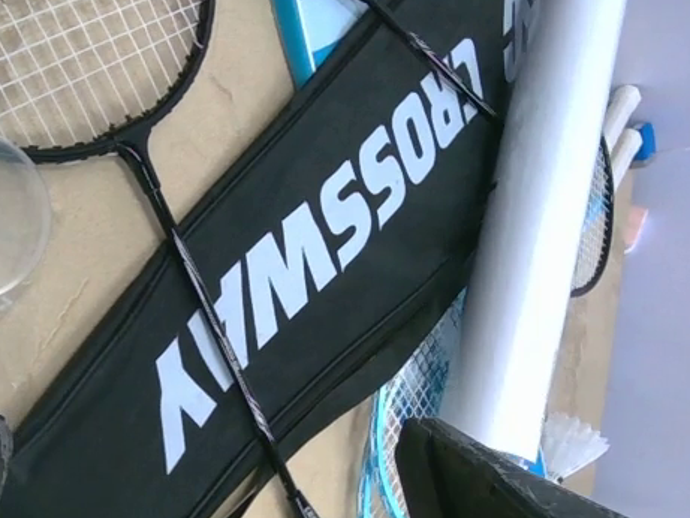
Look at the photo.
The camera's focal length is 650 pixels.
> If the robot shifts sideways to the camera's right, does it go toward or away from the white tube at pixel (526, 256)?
toward
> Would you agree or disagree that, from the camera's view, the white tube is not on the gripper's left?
agree
